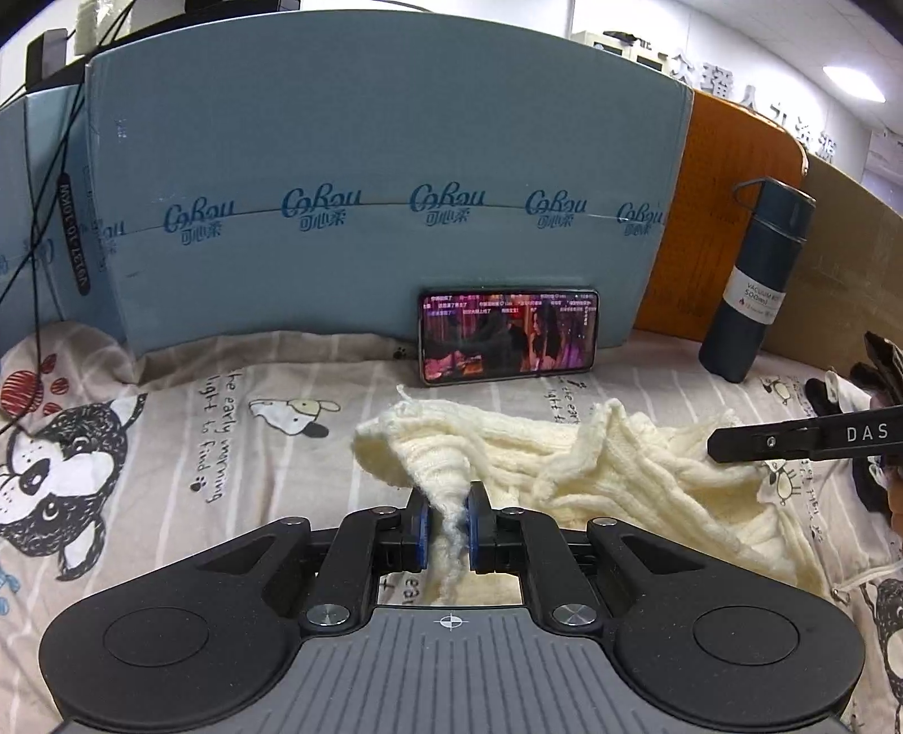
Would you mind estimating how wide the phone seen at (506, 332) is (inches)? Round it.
Somewhere near 3 inches.

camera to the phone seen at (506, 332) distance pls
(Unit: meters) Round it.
The camera is 0.33 meters from the phone seen at (506, 332).

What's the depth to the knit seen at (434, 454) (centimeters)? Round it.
Looks like 14 centimeters.

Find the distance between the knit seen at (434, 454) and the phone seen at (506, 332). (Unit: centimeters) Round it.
The distance is about 21 centimeters.

